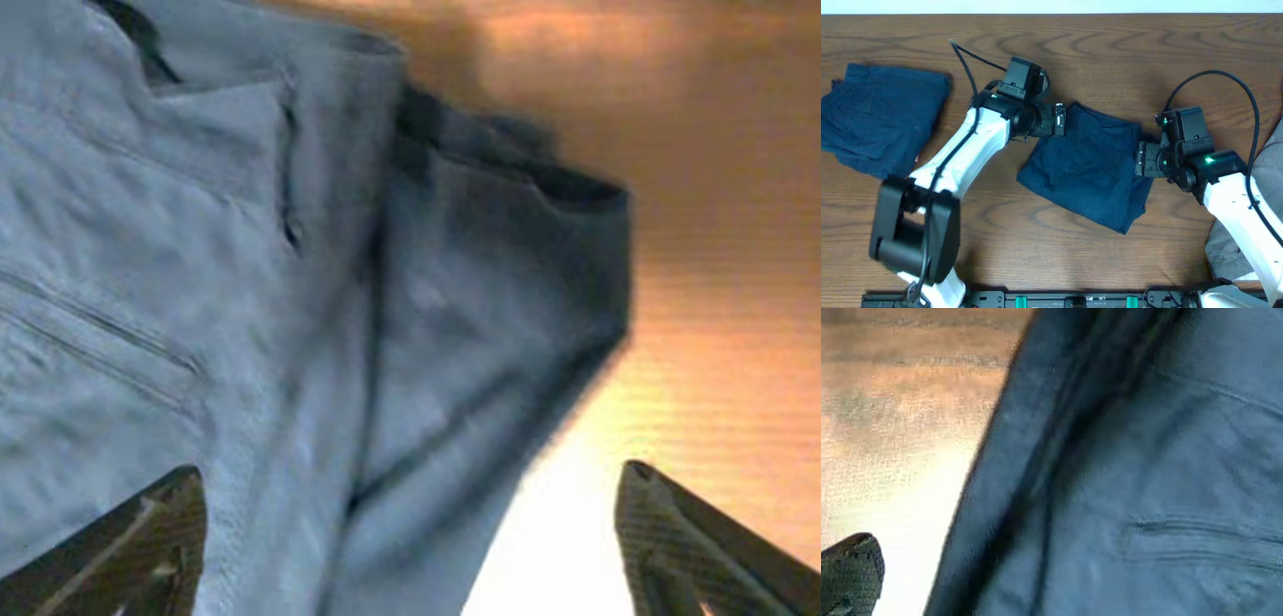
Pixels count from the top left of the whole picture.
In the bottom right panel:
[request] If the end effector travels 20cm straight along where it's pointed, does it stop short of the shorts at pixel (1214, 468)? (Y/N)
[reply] N
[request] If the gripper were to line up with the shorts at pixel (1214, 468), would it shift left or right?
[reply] right
